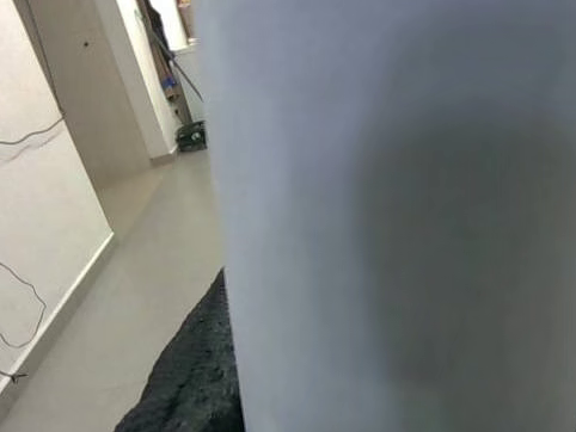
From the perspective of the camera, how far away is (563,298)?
54 mm

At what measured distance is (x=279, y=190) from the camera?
55 millimetres

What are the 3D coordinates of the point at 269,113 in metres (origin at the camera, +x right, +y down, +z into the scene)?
(-0.002, -0.011, 0.053)

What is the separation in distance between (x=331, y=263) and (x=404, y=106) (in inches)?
0.76

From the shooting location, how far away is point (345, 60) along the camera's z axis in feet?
0.16

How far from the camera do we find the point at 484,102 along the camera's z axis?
0.05 metres

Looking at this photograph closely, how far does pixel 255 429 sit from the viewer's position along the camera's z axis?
0.06 meters

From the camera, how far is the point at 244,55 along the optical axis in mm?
53

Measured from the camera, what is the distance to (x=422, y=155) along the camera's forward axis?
0.159ft

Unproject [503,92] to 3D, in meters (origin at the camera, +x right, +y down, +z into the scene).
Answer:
(0.021, -0.012, 0.045)

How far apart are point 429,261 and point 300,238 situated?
0.048 ft

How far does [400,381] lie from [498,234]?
22 mm

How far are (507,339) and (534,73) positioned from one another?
3.0 cm

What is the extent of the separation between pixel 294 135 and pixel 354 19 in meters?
0.01

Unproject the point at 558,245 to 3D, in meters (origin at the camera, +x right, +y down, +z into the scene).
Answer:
(0.029, 0.003, 0.051)

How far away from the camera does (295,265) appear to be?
58mm

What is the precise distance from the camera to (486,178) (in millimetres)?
48
